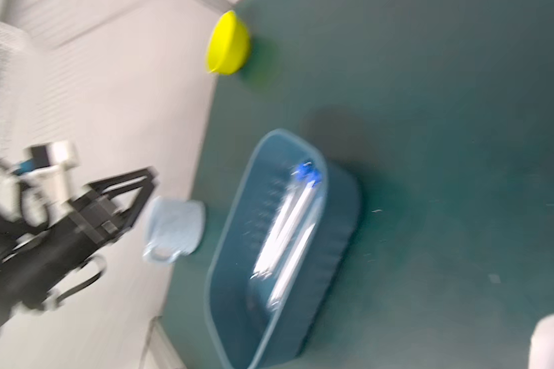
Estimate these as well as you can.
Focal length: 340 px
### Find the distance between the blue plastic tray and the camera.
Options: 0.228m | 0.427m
0.427m

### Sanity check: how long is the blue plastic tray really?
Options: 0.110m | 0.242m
0.242m

